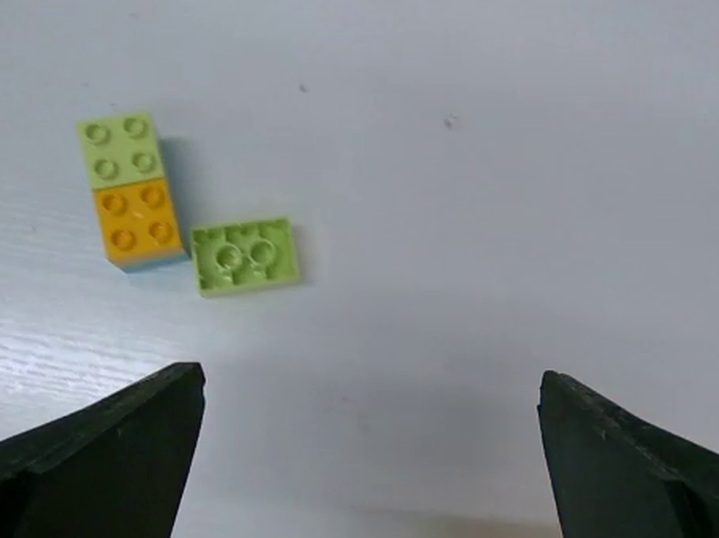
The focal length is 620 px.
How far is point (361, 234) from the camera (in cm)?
33.2
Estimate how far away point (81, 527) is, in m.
0.094
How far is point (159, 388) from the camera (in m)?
0.126
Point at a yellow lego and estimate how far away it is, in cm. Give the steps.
Location: (136, 217)
Edge pixels: (129, 185), (147, 262)
Size in the image = sqrt((147 - 129)**2 + (262 - 185)**2) = 79 px
Physical size ~ 3.5 cm
Distance = focal length * physical size / size in the image = 620 * 3.5 / 79 = 27.5 cm
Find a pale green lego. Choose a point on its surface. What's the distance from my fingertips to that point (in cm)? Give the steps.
Where the fingertips would meet: at (367, 383), depth ~ 14.9 cm
Pale green lego: at (119, 143), depth ~ 27.5 cm
Ahead = object depth - fingertip depth = 27.5 - 14.9 = 12.6 cm
Right of the fingertips ~ -11.5 cm
Down from the fingertips ~ -9.3 cm
Distance = sqrt(ahead**2 + right**2 + down**2) = sqrt(12.6**2 + (-11.5)**2 + (-9.3)**2) = 19.4 cm
